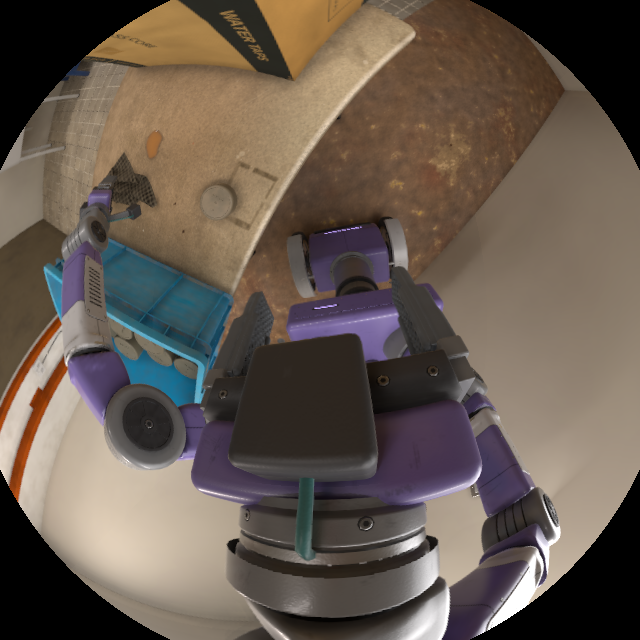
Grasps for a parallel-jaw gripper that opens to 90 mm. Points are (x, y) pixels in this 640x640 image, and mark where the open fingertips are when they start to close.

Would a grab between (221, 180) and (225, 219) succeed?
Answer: Yes

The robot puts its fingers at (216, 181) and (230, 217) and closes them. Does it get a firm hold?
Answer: Yes

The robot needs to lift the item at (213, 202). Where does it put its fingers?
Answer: [[214, 182], [226, 218]]

